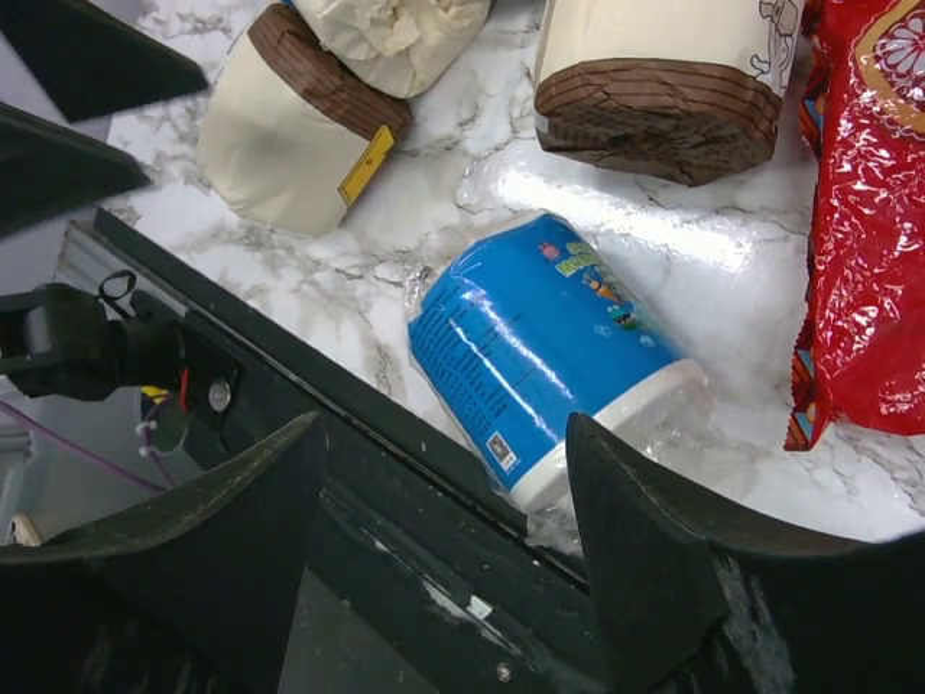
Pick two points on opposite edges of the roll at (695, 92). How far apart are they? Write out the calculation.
Real span: about 10.2 cm
Opposite edges: (535, 92), (782, 92)
Span in pixels = 782 - 535 = 247 px
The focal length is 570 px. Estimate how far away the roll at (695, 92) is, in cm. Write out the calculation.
Depth = focal length * real span / span in pixels = 570 * 10.2 / 247 = 23.5 cm
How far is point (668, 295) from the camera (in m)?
0.32
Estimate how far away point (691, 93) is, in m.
0.22
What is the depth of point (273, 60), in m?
0.34
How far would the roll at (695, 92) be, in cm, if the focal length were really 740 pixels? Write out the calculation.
Depth = focal length * real span / span in pixels = 740 * 10.2 / 247 = 30.6 cm
